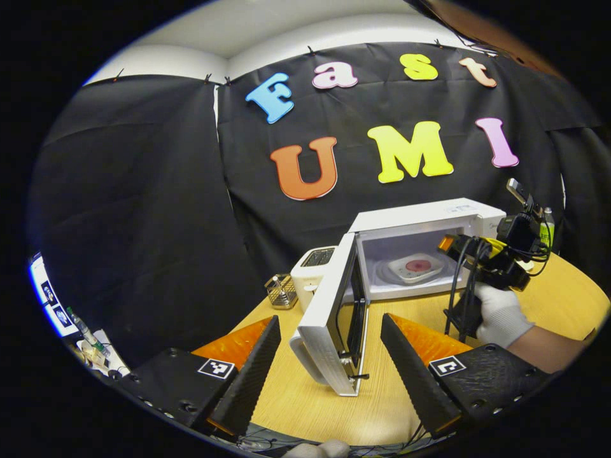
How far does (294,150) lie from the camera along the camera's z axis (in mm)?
861

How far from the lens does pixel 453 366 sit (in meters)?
0.051

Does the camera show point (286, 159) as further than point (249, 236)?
No

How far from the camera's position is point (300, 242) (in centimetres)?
92.8

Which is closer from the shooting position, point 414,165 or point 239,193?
point 414,165

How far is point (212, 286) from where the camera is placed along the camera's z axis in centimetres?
85.7

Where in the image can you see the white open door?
(331, 321)

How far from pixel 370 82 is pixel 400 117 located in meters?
0.263

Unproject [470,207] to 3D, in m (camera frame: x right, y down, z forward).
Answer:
(0.458, -0.072, 0.433)

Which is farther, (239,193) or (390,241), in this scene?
(239,193)

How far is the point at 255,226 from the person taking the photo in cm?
96.8

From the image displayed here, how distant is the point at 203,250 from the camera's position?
0.840 meters

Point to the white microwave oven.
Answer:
(432, 235)

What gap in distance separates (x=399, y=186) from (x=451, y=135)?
39.1 cm

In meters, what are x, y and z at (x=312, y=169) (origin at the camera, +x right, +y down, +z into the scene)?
(0.024, -0.297, 0.863)

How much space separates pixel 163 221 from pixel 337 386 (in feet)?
2.888

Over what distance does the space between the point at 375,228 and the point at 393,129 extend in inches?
23.67

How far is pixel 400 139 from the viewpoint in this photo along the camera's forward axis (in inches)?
28.86

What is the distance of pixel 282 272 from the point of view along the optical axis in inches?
39.80
